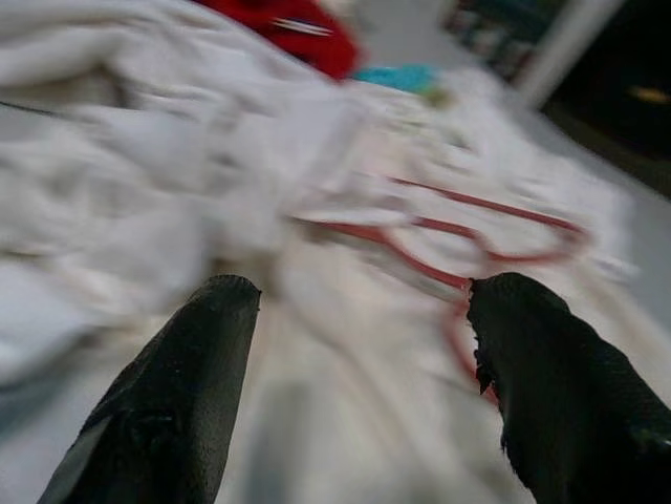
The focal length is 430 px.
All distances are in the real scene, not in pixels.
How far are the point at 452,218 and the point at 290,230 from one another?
0.464 feet

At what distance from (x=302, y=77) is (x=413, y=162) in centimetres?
12.7

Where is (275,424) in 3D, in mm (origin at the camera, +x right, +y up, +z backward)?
(-23, -66, -157)

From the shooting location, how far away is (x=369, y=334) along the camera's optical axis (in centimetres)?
20.3

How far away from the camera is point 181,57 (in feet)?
0.761

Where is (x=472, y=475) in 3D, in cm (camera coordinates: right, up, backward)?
(5.0, -8.4, -15.5)

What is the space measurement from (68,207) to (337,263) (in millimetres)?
131

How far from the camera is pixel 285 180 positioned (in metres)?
0.209

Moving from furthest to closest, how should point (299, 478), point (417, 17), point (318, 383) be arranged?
1. point (417, 17)
2. point (318, 383)
3. point (299, 478)

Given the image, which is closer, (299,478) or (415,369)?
(299,478)

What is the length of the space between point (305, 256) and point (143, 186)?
86mm

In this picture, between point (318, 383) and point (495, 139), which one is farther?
point (495, 139)

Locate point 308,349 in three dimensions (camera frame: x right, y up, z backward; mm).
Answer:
(-12, -45, -186)

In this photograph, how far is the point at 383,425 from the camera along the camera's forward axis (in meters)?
0.165

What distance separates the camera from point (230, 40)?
0.801 feet

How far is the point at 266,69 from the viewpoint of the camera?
247mm

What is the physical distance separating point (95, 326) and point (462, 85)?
399 millimetres

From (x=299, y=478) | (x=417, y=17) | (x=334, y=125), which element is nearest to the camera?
(x=299, y=478)

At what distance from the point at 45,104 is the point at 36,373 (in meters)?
0.176

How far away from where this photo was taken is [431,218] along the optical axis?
289 mm

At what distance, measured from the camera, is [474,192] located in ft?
1.165

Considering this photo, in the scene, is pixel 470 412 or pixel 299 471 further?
pixel 470 412

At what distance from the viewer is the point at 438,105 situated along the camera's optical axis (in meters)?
0.407
